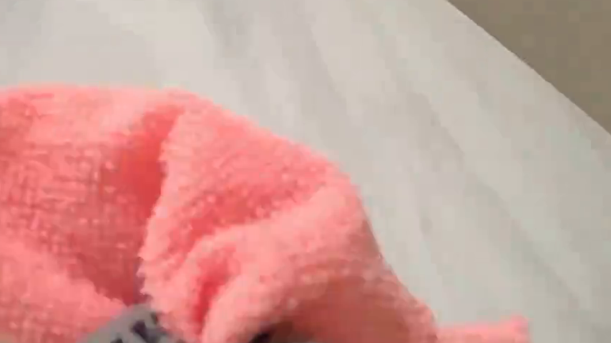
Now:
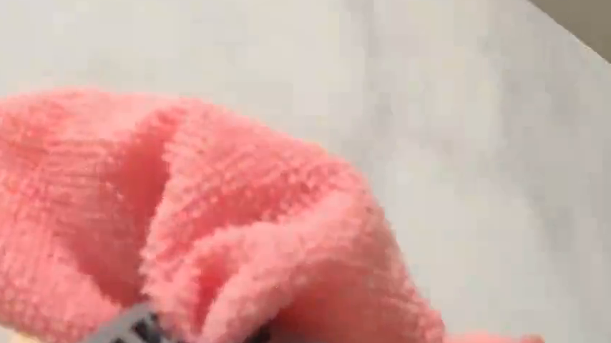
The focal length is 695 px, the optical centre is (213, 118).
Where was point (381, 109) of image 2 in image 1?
out of view
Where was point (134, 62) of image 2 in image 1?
out of view
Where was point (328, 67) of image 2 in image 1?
out of view
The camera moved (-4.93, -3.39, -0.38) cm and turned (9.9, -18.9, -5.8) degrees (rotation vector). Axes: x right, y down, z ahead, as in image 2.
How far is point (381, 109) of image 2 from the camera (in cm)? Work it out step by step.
Match in image 1: out of view, so can't triangulate
Depth: about 37.7 cm
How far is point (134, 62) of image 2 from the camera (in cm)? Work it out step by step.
Match in image 1: out of view, so can't triangulate
Depth: about 32.0 cm
